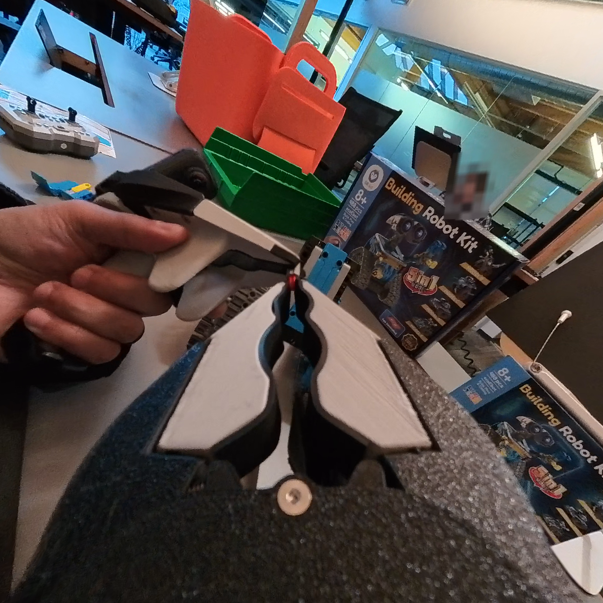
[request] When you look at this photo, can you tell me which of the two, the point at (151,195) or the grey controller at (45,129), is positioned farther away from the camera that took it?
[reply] the grey controller at (45,129)
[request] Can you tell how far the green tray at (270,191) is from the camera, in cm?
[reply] 54.0 centimetres
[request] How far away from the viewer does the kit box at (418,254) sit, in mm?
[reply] 495 millimetres
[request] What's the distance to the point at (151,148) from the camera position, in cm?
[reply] 60.7 centimetres
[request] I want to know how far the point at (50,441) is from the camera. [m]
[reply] 0.169 metres
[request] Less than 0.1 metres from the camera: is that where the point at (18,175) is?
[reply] no
